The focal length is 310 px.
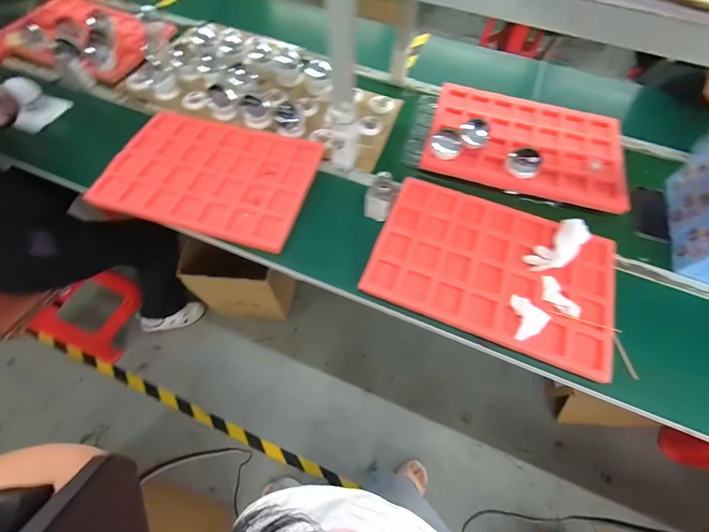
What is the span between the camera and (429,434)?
1218 millimetres

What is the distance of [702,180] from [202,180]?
1.226 m

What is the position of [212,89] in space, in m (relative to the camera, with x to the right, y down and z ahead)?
(-0.402, -0.500, 0.879)

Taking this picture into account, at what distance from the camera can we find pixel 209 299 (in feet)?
3.813

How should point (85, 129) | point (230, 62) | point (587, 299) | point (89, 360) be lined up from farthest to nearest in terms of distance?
point (89, 360) → point (85, 129) → point (230, 62) → point (587, 299)

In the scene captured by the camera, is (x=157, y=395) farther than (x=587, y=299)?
Yes

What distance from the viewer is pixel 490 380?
1.252 m

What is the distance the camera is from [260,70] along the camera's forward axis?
96.4cm

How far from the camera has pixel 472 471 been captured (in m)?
1.172

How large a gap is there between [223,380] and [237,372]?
62 millimetres

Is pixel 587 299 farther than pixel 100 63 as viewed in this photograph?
No

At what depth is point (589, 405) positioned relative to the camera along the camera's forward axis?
1170mm

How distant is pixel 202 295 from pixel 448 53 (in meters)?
1.678

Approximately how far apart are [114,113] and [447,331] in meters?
1.358

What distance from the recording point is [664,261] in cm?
75.3

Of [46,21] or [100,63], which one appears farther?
[46,21]

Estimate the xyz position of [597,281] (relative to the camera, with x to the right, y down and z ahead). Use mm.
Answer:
(521, 33, 664)

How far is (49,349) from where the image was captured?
1.292 meters

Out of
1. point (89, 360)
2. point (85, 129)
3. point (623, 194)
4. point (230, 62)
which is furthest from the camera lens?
point (89, 360)

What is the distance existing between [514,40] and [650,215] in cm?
195.2

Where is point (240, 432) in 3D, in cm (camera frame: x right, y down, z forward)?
(-43.3, 63.2, 117.6)

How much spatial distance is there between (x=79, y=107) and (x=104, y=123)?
5.01 inches

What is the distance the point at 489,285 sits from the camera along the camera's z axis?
658 mm
